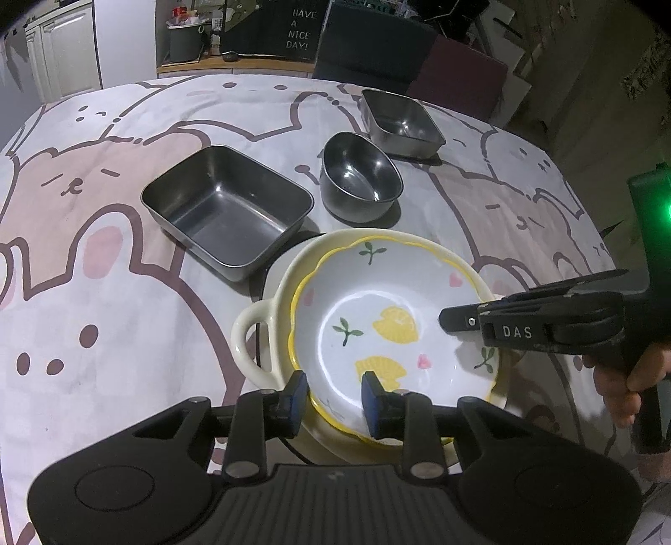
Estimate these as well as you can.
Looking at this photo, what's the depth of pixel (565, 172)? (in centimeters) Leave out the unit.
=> 213.5
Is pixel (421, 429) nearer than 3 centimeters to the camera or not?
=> No.
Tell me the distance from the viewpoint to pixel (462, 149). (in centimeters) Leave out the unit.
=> 46.7
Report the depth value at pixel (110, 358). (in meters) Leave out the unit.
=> 0.205
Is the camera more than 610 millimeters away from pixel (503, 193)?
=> No.
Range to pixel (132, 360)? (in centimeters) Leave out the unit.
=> 20.9
